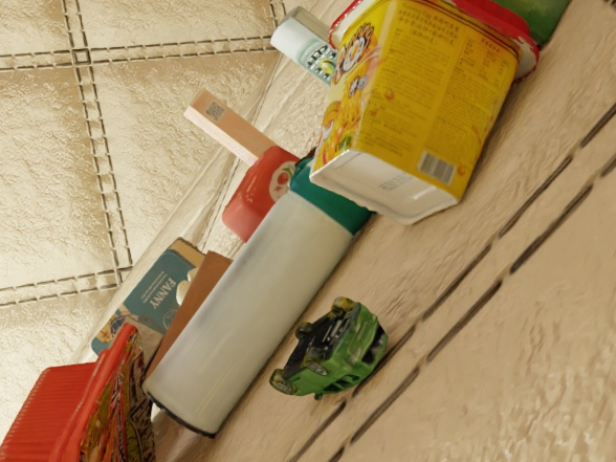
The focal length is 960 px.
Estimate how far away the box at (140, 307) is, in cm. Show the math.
Opposite edges: (187, 240), (96, 354)
True size ≈ 16.5 cm
Size in pixels = sqrt((187 - 96)^2 + (354 - 240)^2) = 146 px
Distance = focal length * true size / size in pixels = 960 * 16.5 / 146 = 108.5 cm
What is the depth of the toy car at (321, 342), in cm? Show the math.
Opposite edges: (278, 391), (376, 316)
True size ≈ 6.9 cm
Size in pixels = sqrt((376 - 278)^2 + (391 - 316)^2) = 123 px
Distance = focal length * true size / size in pixels = 960 * 6.9 / 123 = 53.9 cm
